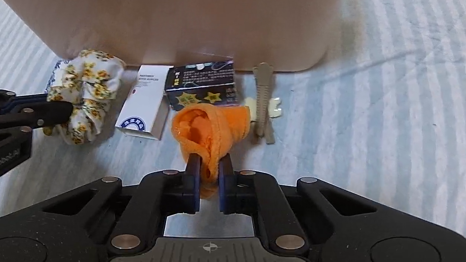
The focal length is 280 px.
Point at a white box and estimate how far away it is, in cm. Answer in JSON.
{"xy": [145, 101], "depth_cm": 20.6}
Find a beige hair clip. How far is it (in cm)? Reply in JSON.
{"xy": [263, 103], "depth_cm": 19.3}
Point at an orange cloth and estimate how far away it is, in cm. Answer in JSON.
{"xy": [207, 133], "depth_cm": 13.8}
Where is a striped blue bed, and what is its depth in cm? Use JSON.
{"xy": [398, 96], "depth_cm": 17.9}
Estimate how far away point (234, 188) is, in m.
0.092
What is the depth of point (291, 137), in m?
0.183
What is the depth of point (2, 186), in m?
0.205
